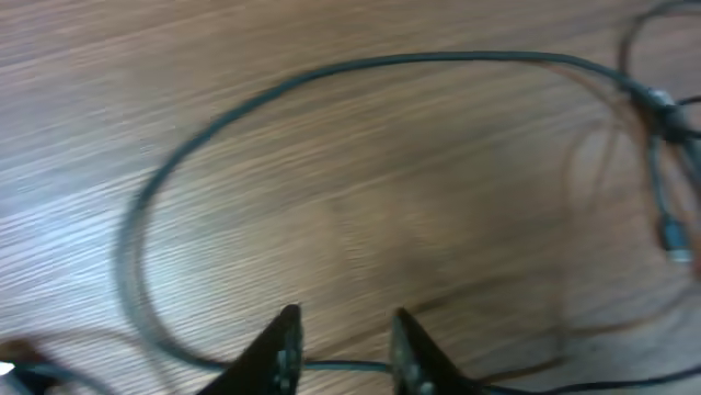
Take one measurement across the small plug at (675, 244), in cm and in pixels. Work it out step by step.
Physical size ≈ 2.9 cm
Edges: (669, 215), (680, 262)
Apparent size = √((680 - 669)² + (262 - 215)²) = 48 px
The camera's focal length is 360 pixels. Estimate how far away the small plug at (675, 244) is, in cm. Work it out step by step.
Distance from the camera = focal length · physical size / apparent size = 360 · 2.9 / 48 = 21.8 cm
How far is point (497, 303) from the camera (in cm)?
19.4
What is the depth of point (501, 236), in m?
0.198
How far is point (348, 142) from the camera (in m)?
0.189
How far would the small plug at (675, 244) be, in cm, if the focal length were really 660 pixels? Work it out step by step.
Distance from the camera = focal length · physical size / apparent size = 660 · 2.9 / 48 = 39.9 cm
